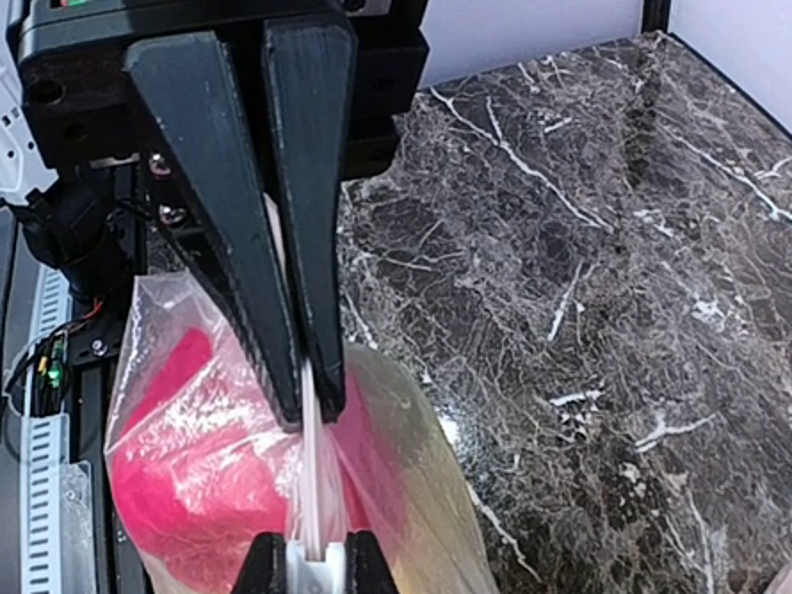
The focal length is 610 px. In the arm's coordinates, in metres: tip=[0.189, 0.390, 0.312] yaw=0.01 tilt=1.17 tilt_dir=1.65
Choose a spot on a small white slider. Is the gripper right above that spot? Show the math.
Small white slider: at (317, 580)
Going straight down, the gripper lands at: (314, 558)
Offset right in the picture ≈ 0.002 m
Offset up in the picture ≈ -0.005 m
Picture right, in the arm's axes = (cos(yaw), sin(yaw)) = (cos(0.01), sin(0.01)) = (1.000, 0.010)
Picture up, in the arm's axes = (-sin(yaw), cos(yaw)) = (-0.010, 1.000)
Move = offset right · picture right + offset up · picture up = 0.002 · (1.000, 0.010) + (-0.005) · (-0.010, 1.000) = (0.002, -0.005) m
Target = tip + move = (0.189, 0.390) + (0.002, -0.005) = (0.191, 0.385) m
Length of the move = √(0.002² + (-0.005)²) = 0.005 m
Lined up (within 0.02 m)? 0.005 < 0.02, so yes
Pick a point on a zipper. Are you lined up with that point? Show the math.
Zipper: at (319, 472)
Going straight down, the gripper lands at: (314, 558)
Offset right in the picture ≈ 0.001 m
Offset up in the picture ≈ 0.015 m
Picture right, in the arm's axes = (cos(yaw), sin(yaw)) = (cos(0.01), sin(0.01)) = (1.000, 0.010)
Picture up, in the arm's axes = (-sin(yaw), cos(yaw)) = (-0.010, 1.000)
Move = offset right · picture right + offset up · picture up = 0.001 · (1.000, 0.010) + 0.015 · (-0.010, 1.000) = (0.001, 0.015) m
Target = tip + move = (0.189, 0.390) + (0.001, 0.015) = (0.190, 0.405) m
Length of the move = √(0.001² + 0.015²) = 0.015 m
Lined up (within 0.02 m)? 0.015 < 0.02, so yes
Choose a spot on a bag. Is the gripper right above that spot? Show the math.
Bag: at (187, 425)
Going straight down, the gripper lands at: (314, 558)
Offset right in the picture ≈ -0.031 m
Offset up in the picture ≈ 0.034 m
Picture right, in the arm's axes = (cos(yaw), sin(yaw)) = (cos(0.01), sin(0.01)) = (1.000, 0.010)
Picture up, in the arm's axes = (-sin(yaw), cos(yaw)) = (-0.010, 1.000)
Move = offset right · picture right + offset up · picture up = -0.031 · (1.000, 0.010) + 0.034 · (-0.010, 1.000) = (-0.031, 0.034) m
Target = tip + move = (0.189, 0.390) + (-0.031, 0.034) = (0.158, 0.424) m
Length of the move = √((-0.031)² + 0.034²) = 0.046 m
Lined up (within 0.02 m)? 0.046 ≥ 0.02, so no
